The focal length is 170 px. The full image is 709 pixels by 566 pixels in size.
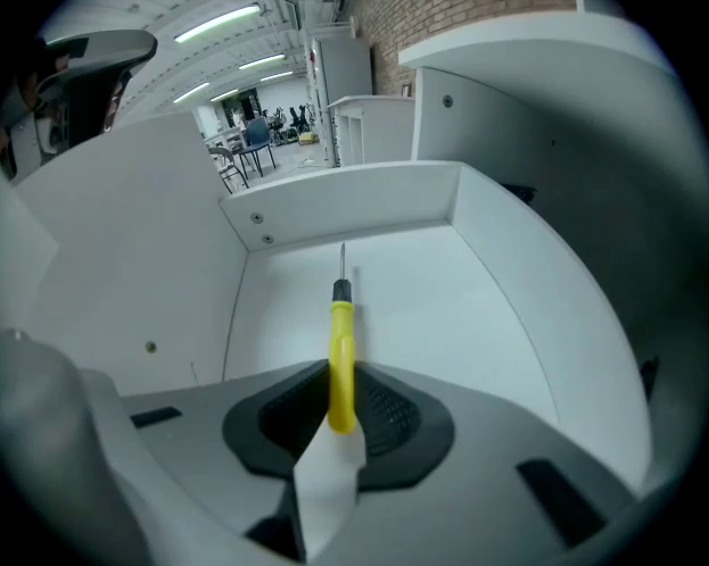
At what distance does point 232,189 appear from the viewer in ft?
6.099

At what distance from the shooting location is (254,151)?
1.774m

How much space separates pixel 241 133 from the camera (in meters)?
1.776

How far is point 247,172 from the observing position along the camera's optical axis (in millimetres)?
2332

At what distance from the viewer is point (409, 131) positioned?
1.856 feet

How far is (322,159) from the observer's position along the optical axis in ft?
7.487

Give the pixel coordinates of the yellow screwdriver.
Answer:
(340, 341)

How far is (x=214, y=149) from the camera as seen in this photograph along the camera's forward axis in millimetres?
1205

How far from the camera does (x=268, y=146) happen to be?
75.46 inches

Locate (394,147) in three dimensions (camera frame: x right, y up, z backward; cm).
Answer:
(18.0, 58.8, -61.9)
